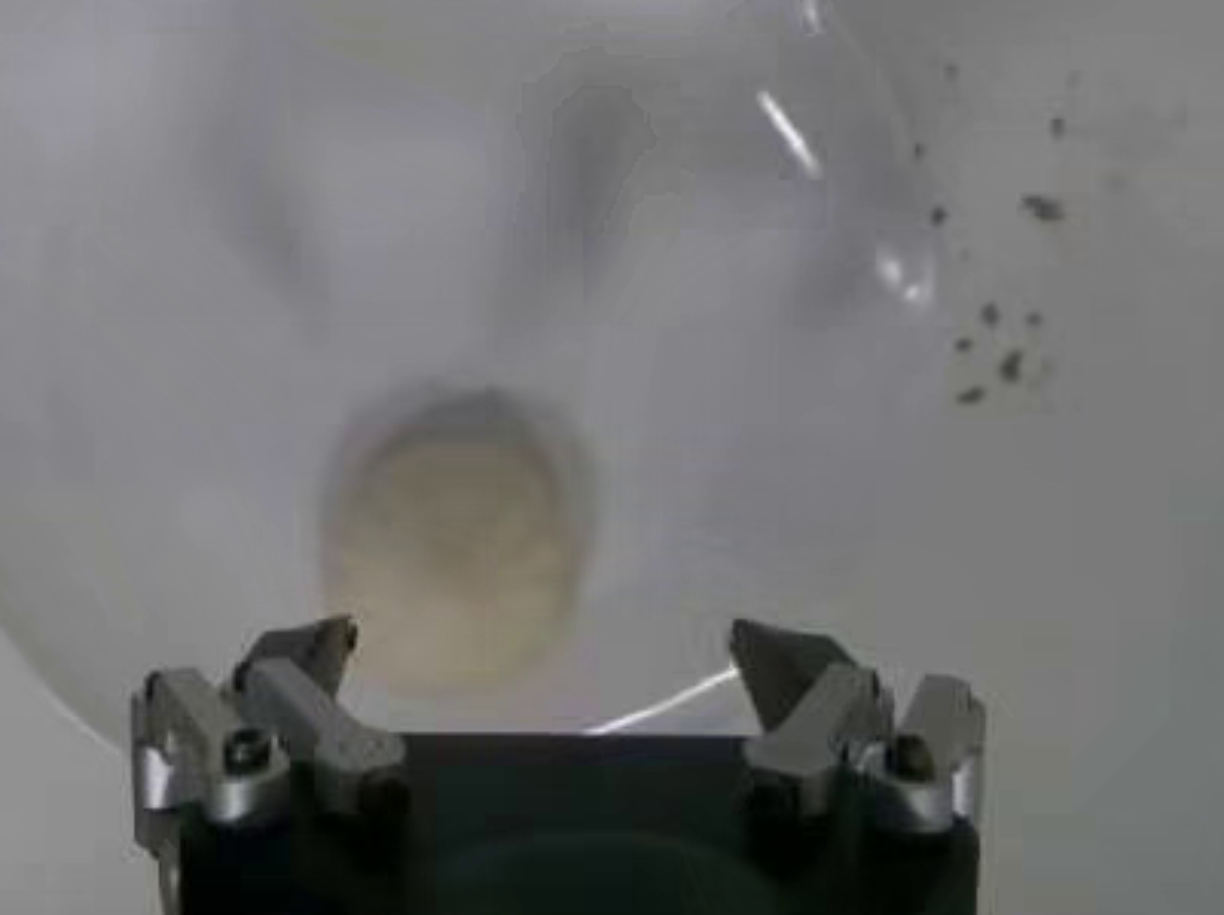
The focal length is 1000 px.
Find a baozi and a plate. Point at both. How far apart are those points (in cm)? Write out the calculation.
Baozi: pixel (462, 526), depth ≈ 32.8 cm
Plate: pixel (123, 300), depth ≈ 30.6 cm
Offset across the image ≈ 12.6 cm
Depth offset = 32.8 - 30.6 = 2.2 cm
Total distance = √(offset across the image² + depth offset²) = √(12.6² + 2.2²) = 12.8 cm
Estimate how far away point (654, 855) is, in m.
0.137
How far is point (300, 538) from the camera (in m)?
0.321
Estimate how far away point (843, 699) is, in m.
0.169
